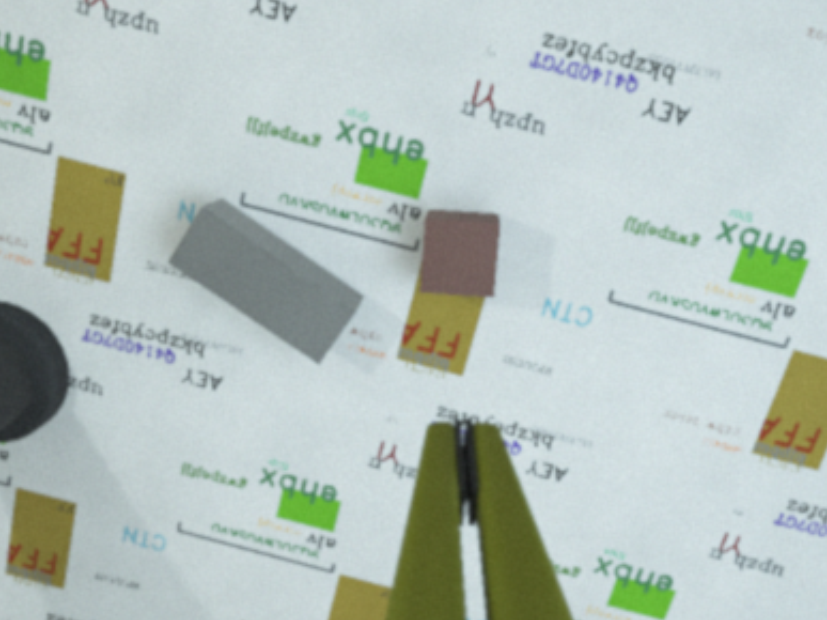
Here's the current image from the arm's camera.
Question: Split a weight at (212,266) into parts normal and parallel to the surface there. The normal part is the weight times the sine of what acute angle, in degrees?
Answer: 90 degrees.

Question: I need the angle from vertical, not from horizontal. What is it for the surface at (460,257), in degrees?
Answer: 90 degrees.

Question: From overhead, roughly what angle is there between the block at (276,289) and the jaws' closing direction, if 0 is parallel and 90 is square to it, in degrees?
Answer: 34 degrees.

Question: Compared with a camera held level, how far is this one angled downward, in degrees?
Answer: 75 degrees.

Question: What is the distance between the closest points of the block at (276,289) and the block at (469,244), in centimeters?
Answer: 4 cm.

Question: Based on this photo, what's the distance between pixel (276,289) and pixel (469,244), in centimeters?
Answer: 11 cm.

